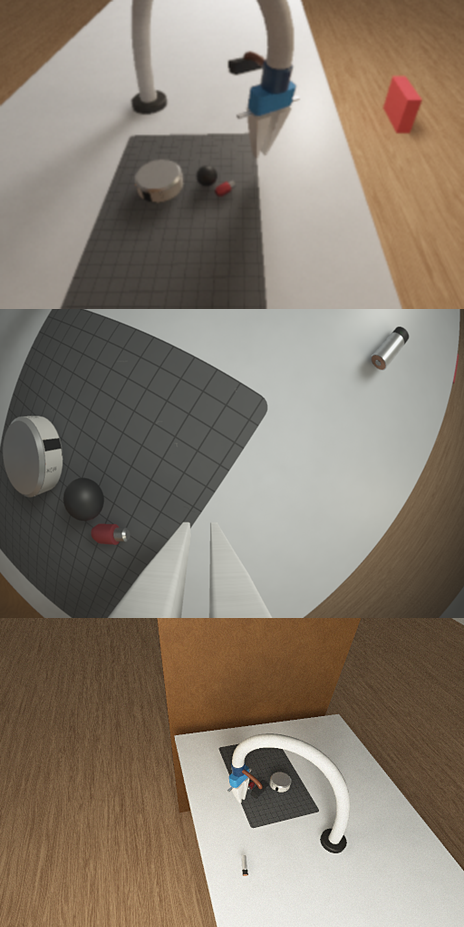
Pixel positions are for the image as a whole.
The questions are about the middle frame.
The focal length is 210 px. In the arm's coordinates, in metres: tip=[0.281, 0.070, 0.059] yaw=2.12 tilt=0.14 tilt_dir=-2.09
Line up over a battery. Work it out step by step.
Battery: at (390, 348)
Spot straight below the gripper: (204, 514)
Error right in the image ≈ 0.177 m
Error up in the image ≈ 0.155 m
Image right, in the arm's axes = (cos(yaw), sin(yaw)) = (cos(2.12), sin(2.12)) = (-0.522, 0.853)
Image up, in the arm's axes = (-sin(yaw), cos(yaw)) = (-0.853, -0.522)
Move = error right × image right + error up × image up = 0.177 × (-0.522, 0.853) + 0.155 × (-0.853, -0.522) = (-0.225, 0.070) m
Goal = tip + move = (0.281, 0.070) + (-0.225, 0.070) = (0.056, 0.140) m
Length of the move = √((-0.225)² + 0.070²) = 0.236 m
Lined up to begin with (within 0.02 m)? 0.236 ≥ 0.02, so no
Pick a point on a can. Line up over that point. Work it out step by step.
Can: at (32, 454)
Spot straight below the gripper: (204, 514)
Error right in the image ≈ -0.159 m
Error up in the image ≈ 0.060 m
Image right, in the arm's axes = (cos(yaw), sin(yaw)) = (cos(2.12), sin(2.12)) = (-0.522, 0.853)
Image up, in the arm's axes = (-sin(yaw), cos(yaw)) = (-0.853, -0.522)
Move = error right × image right + error up × image up = -0.159 × (-0.522, 0.853) + 0.060 × (-0.853, -0.522) = (0.032, -0.167) m
Goal = tip + move = (0.281, 0.070) + (0.032, -0.167) = (0.313, -0.097) m
Length of the move = √(0.032² + (-0.167)²) = 0.170 m
Lined up to begin with (within 0.02 m)? 0.170 ≥ 0.02, so no
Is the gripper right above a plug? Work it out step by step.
Plug: at (110, 534)
Spot straight below the gripper: (204, 514)
Error right in the image ≈ -0.087 m
Error up in the image ≈ -0.017 m
Image right, in the arm's axes = (cos(yaw), sin(yaw)) = (cos(2.12), sin(2.12)) = (-0.522, 0.853)
Image up, in the arm's axes = (-sin(yaw), cos(yaw)) = (-0.853, -0.522)
Move = error right × image right + error up × image up = -0.087 × (-0.522, 0.853) + (-0.017) × (-0.853, -0.522) = (0.060, -0.065) m
Goal = tip + move = (0.281, 0.070) + (0.060, -0.065) = (0.341, 0.005) m
Length of the move = √(0.060² + (-0.065)²) = 0.088 m
Lined up (within 0.02 m)? 0.088 ≥ 0.02, so no
